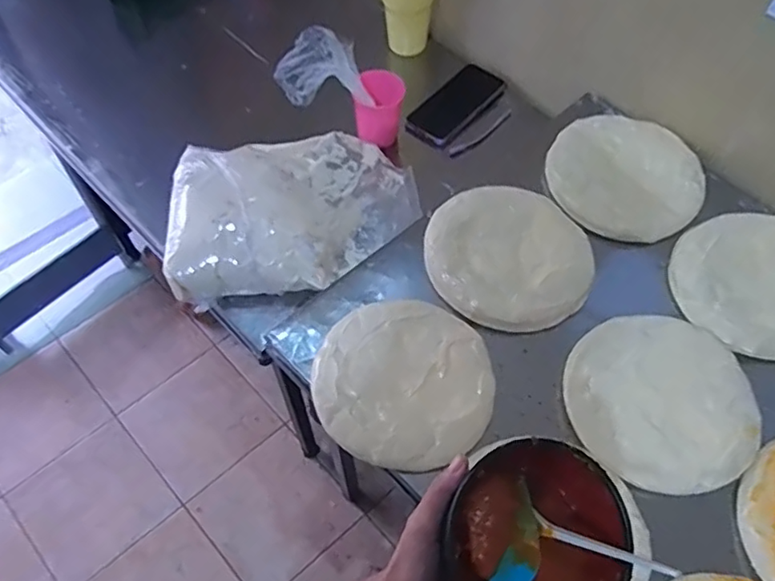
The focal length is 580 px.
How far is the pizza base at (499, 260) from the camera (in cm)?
70.3
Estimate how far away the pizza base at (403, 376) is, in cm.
63.3
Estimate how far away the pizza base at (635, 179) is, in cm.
76.7
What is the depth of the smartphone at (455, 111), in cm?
94.1
